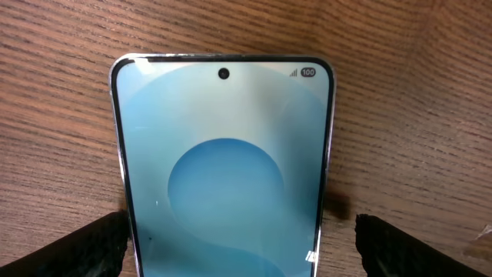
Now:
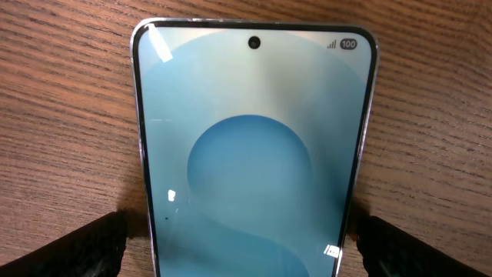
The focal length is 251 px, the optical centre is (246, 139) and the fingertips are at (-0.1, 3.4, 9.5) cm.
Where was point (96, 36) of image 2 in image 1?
[70, 63]
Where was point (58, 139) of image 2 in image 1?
[30, 159]
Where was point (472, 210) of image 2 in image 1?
[421, 220]
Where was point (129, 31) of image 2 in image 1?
[103, 60]
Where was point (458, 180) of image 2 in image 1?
[407, 193]
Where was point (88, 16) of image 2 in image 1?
[62, 44]
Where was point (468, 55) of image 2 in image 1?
[408, 85]
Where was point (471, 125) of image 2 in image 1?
[415, 145]
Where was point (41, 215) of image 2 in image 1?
[10, 235]
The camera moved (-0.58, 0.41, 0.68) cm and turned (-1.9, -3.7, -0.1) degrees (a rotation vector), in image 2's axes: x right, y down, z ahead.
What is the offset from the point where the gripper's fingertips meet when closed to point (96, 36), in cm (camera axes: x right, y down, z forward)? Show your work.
Match in image 1: (70, 63)
Lens distortion: small
Without the rotation = (70, 63) rotated by (1.9, 3.7, 0.1) degrees = (92, 57)
Disparity in y = 57 - 36 = 21 px
Pixels from centre = 57 - 139 = -82 px
Depth = (focal length * move down - pixels from centre * move ahead) / disparity = (251 * 0.41 - (-82) * 0.68) / 21 = (102.91 - (-55.76)) / 21 = 158.67 / 21 = 7.6 cm
Right of the camera = (x - centre x) * depth / focal length = (96 - 246) * 7.6 / 251 = -4.5 cm
Down from the camera = (y - centre y) * depth / focal length = (36 - 139) * 7.6 / 251 = -3.1 cm
Offset = (right, down, depth) - fingertips = (-4.5, -3.1, 7.6) - (-0.1, 3.4, 9.5) = (-4.4, -6.5, -1.9) cm
Between the fingers? no
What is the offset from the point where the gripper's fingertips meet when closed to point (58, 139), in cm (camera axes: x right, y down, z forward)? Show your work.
Match in image 1: (30, 159)
Lens distortion: small, but there's too little parallax to triangulate reliably
Estimated depth: about 8.7 cm
Right of the camera = (x - centre x) * depth / focal length = (58 - 246) * 8.7 / 251 = -6.5 cm
Down from the camera = (y - centre y) * depth / focal length = (139 - 139) * 8.7 / 251 = 0.0 cm
Offset = (right, down, depth) - fingertips = (-6.5, 0.0, 8.7) - (-0.1, 3.4, 9.5) = (-6.4, -3.4, -0.8) cm
Between the fingers? no
